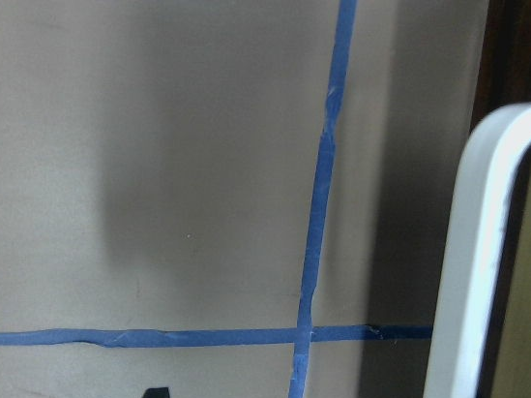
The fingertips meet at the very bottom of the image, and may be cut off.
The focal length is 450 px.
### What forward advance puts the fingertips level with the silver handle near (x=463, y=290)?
Roughly 0.005m

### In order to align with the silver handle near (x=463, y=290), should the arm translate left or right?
Right

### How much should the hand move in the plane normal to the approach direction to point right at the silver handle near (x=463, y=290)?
Right: 0.057m, up: 0.037m

